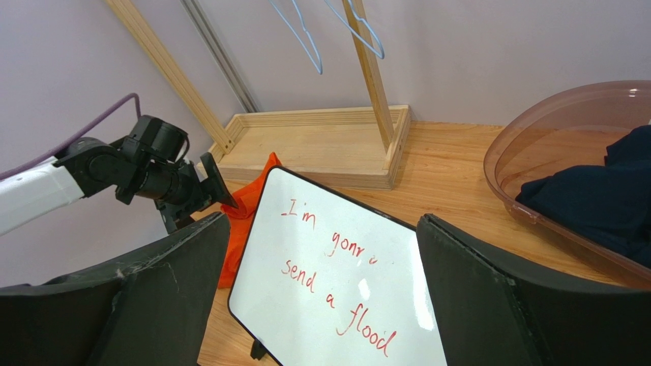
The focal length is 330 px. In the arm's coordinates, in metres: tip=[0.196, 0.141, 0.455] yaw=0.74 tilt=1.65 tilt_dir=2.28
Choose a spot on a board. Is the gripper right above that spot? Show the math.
Board: at (331, 301)
Spot straight below the gripper: below the picture
Gap right in the picture: about -0.099 m
Gap up in the picture: about 0.117 m
Picture right, in the arm's axes = (cos(yaw), sin(yaw)) = (cos(0.74), sin(0.74)) = (0.738, 0.674)
Picture up, in the arm's axes = (-sin(yaw), cos(yaw)) = (-0.674, 0.738)
Move = gap right * picture right + gap up * picture up = -0.099 * (0.738, 0.674) + 0.117 * (-0.674, 0.738) = (-0.152, 0.020) m
Goal = tip + move = (0.196, 0.141) + (-0.152, 0.020) = (0.044, 0.161) m
Length of the move = sqrt((-0.152)^2 + 0.020^2) = 0.153 m
Lined up (within 0.02 m)? 0.153 >= 0.02, so no
